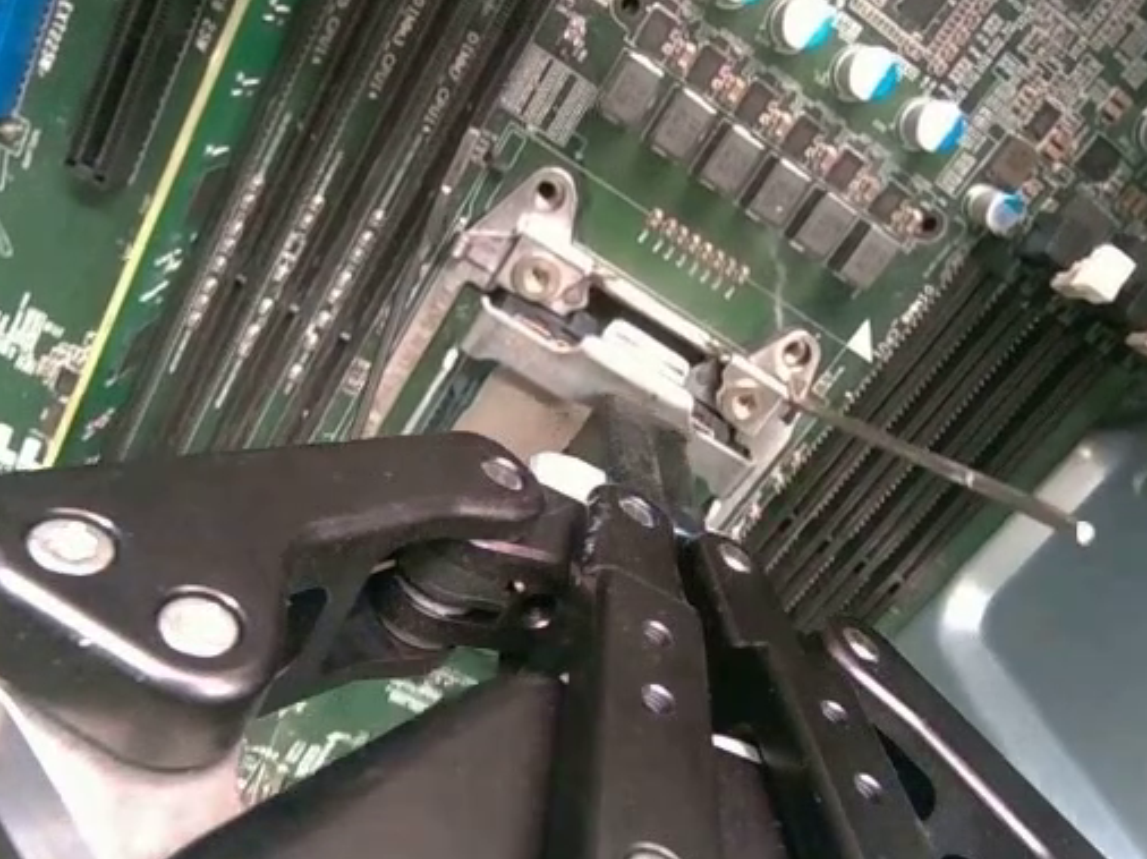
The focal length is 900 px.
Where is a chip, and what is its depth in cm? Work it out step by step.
Position in the image: (631, 94)
Edge pixels: (613, 121), (651, 65)
Size in the image = sqrt((651 - 613)^2 + (121 - 65)^2) = 68 px
True size: about 1.1 cm
Depth = focal length * true size / size in the image = 900 * 1.1 / 68 = 14.6 cm
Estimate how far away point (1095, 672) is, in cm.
16.7
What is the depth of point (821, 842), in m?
0.078
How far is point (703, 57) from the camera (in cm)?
15.2
